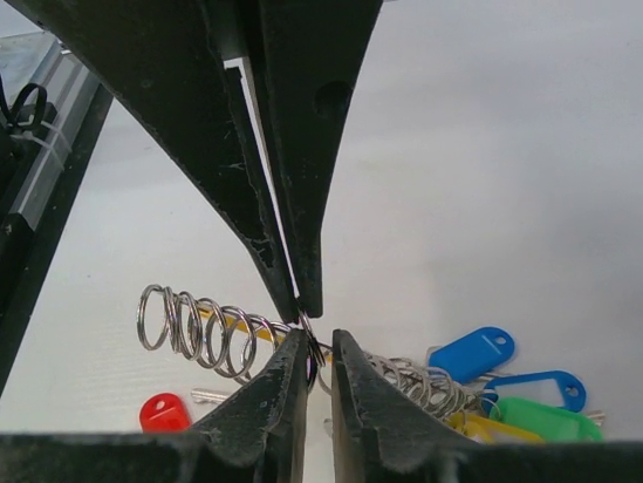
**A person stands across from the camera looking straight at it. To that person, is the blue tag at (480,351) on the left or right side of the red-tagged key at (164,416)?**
left

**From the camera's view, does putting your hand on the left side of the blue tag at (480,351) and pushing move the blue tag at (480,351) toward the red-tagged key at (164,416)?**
no

